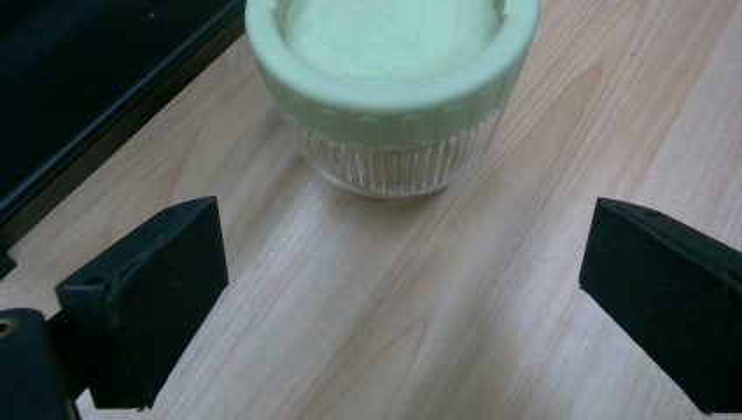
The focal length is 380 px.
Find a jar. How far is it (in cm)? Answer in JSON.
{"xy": [391, 83], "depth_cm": 8.8}
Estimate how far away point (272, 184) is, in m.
0.17
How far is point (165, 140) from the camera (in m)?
0.18
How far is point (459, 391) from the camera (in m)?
0.13
